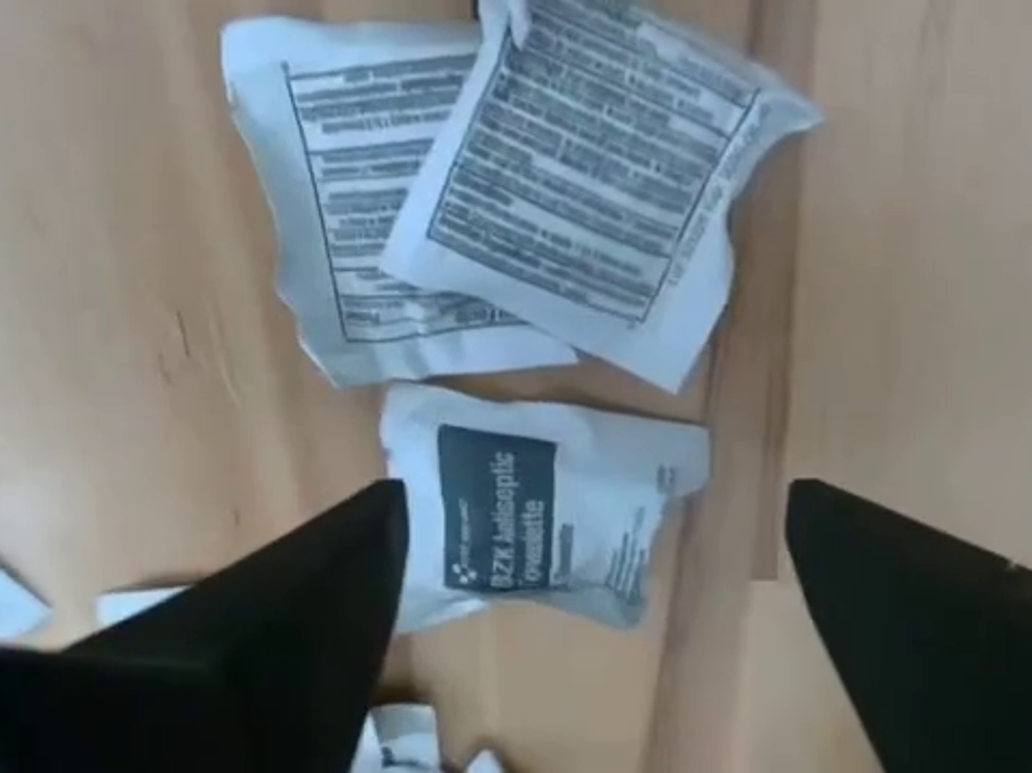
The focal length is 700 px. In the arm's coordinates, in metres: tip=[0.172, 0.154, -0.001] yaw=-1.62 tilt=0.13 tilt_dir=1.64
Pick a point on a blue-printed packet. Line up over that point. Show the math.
Blue-printed packet: at (544, 517)
Going straight down, the gripper lands at: (609, 483)
Gap right in the picture: about -0.012 m
Gap up in the picture: about -0.008 m
Picture right, in the arm's axes = (cos(yaw), sin(yaw)) = (cos(-1.62), sin(-1.62)) = (-0.049, -0.999)
Picture up, in the arm's axes = (-sin(yaw), cos(yaw)) = (0.999, -0.049)
Move = gap right * picture right + gap up * picture up = -0.012 * (-0.049, -0.999) + (-0.008) * (0.999, -0.049) = (-0.007, 0.012) m
Target = tip + move = (0.172, 0.154) + (-0.007, 0.012) = (0.165, 0.166) m
Distance to move = sqrt((-0.007)^2 + 0.012^2) = 0.014 m
Lined up already (within 0.02 m)? 0.014 < 0.02, so yes
